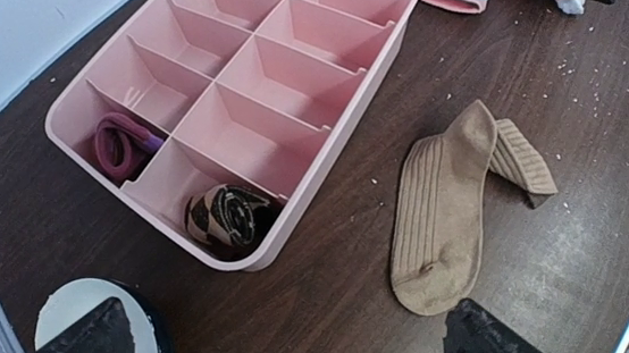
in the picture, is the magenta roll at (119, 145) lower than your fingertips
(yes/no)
No.
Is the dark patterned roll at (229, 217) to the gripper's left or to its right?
Left.
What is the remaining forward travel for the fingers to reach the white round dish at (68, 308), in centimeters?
10.0 cm.
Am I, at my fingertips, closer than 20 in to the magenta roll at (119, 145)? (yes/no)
Yes.
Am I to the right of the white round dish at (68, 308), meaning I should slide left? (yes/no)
Yes.
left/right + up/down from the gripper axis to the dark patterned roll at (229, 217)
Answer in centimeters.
3.9 cm to the left / 7.1 cm down.
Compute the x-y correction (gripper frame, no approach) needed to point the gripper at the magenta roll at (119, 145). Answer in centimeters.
13.0 cm to the left / 4.0 cm down.
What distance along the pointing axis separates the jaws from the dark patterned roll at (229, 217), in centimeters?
14.1 cm.
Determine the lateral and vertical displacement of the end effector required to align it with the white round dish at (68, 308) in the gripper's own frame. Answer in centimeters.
17.1 cm to the left / 14.2 cm down.
